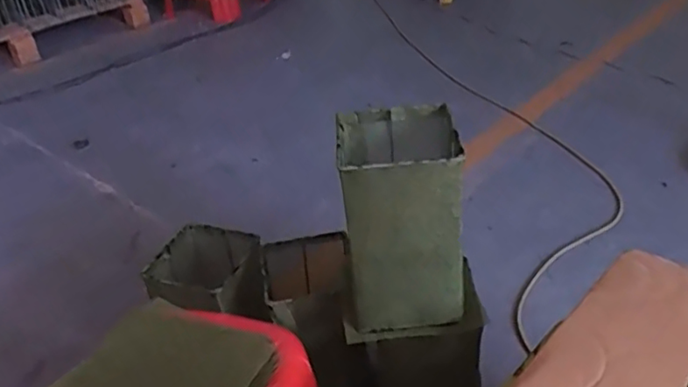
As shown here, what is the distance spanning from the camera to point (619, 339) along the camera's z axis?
642mm

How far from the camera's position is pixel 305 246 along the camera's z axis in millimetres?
998

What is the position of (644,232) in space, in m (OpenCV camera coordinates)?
(0.632, 0.082, 1.307)

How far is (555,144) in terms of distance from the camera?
167.9 cm

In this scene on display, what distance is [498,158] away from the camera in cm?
162.9

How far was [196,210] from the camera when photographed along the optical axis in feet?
5.25

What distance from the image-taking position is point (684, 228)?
51.21 inches

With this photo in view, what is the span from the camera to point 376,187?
0.70 metres

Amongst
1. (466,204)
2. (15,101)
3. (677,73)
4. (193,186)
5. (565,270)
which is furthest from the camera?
(15,101)

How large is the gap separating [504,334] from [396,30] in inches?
69.75

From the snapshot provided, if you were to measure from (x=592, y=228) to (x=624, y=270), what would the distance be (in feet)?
2.12

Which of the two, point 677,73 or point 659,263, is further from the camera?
point 677,73

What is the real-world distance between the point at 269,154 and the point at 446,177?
3.663 feet

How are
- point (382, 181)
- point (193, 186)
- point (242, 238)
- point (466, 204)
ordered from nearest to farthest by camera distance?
point (382, 181) < point (242, 238) < point (466, 204) < point (193, 186)

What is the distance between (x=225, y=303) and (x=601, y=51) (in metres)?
1.75

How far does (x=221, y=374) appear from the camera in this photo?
0.67m

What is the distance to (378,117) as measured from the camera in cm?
80.7

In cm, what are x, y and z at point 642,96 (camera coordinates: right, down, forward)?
(92.9, -30.2, 193.7)

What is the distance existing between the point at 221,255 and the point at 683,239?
0.93 meters

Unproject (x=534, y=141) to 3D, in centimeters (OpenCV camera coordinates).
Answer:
(51.8, -14.2, 169.1)

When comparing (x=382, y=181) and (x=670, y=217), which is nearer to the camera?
(x=382, y=181)

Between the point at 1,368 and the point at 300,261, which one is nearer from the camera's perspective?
the point at 300,261

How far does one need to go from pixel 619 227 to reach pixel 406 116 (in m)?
0.77
